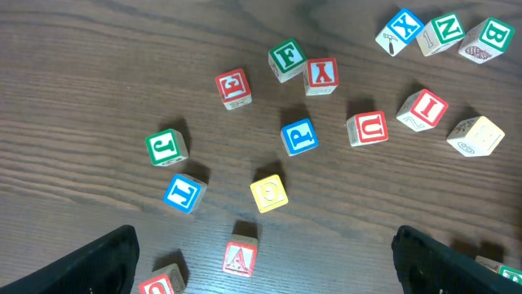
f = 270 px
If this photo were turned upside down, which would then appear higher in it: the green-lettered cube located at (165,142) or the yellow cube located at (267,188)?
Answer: the yellow cube
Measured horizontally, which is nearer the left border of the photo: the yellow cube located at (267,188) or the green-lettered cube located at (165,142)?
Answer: the green-lettered cube
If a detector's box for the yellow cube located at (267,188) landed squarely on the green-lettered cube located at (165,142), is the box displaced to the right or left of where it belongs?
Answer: left
